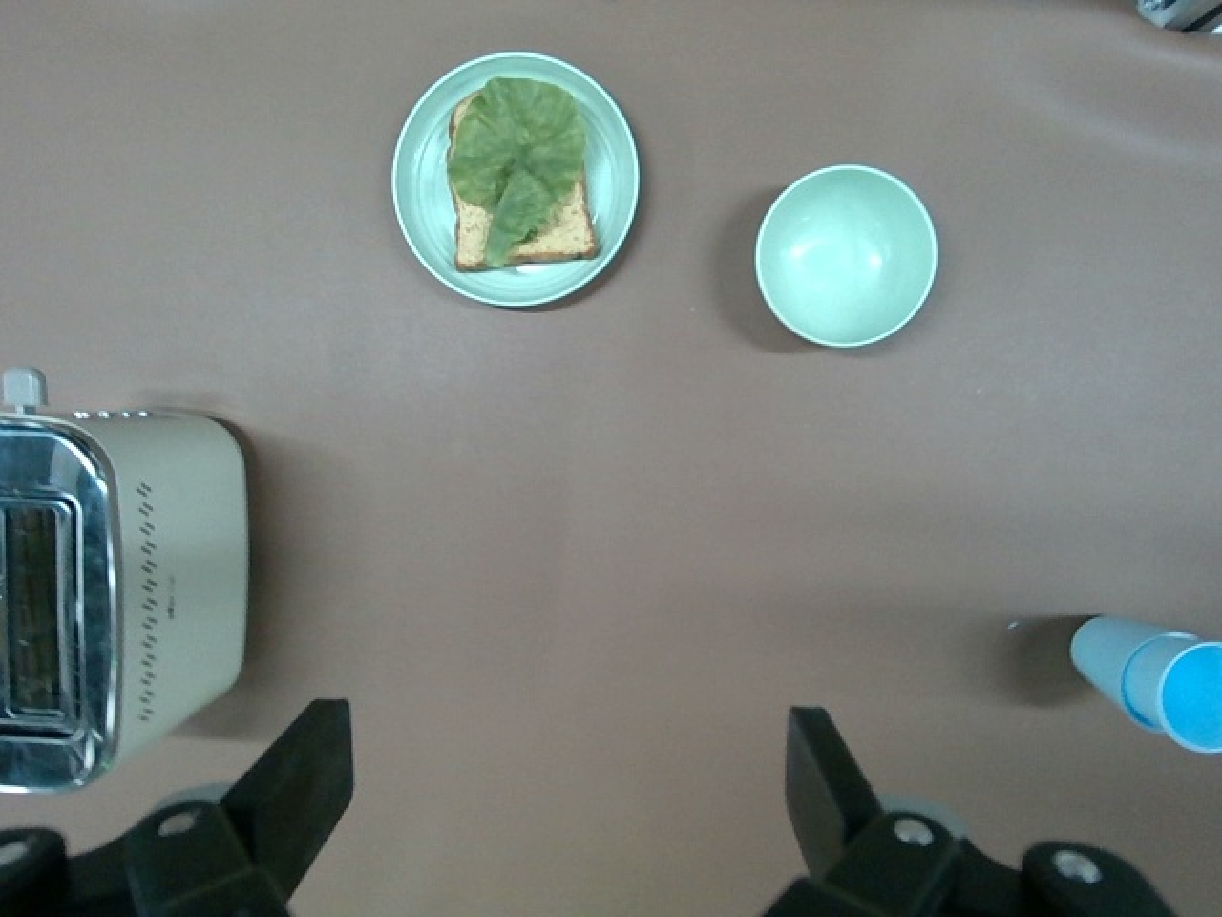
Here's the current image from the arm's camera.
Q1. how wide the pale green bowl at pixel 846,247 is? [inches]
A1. 5.2 inches

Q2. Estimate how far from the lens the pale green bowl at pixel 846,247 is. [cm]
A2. 59.7 centimetres

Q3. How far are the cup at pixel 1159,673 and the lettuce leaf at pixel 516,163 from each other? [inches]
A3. 23.6 inches

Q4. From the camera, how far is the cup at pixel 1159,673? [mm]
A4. 510 millimetres

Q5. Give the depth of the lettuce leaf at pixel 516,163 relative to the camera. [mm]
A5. 580 millimetres

